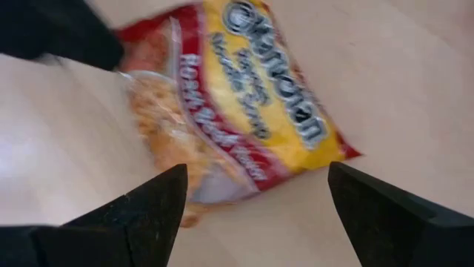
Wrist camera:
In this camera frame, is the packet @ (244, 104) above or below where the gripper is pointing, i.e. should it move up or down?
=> up
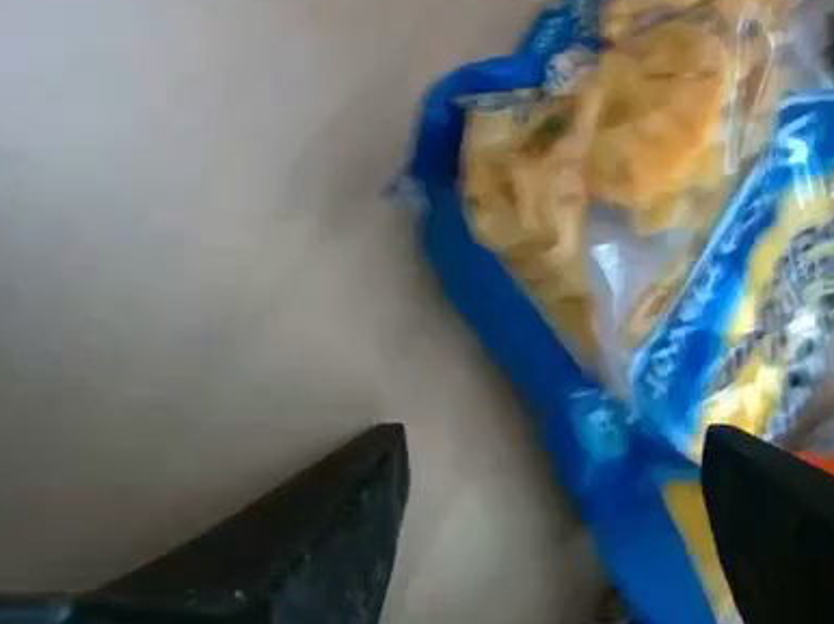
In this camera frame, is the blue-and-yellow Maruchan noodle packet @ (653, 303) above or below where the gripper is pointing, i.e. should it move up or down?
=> up
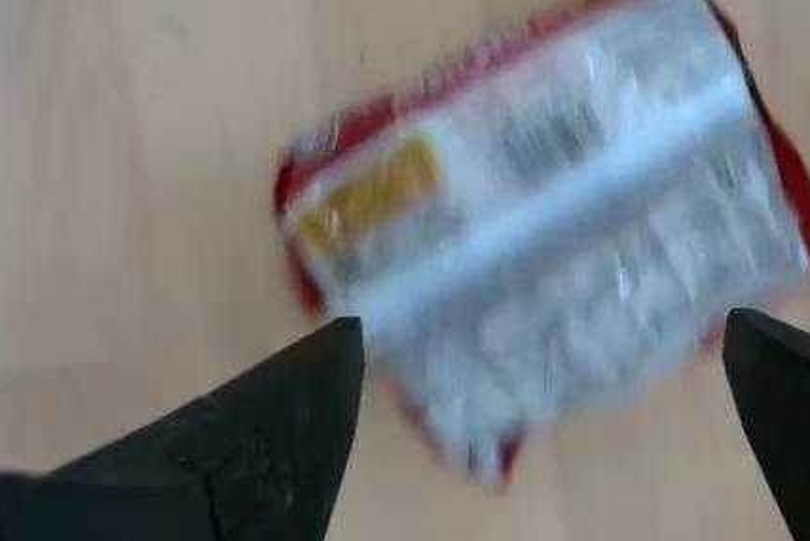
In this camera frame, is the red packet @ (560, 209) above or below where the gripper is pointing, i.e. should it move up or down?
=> up
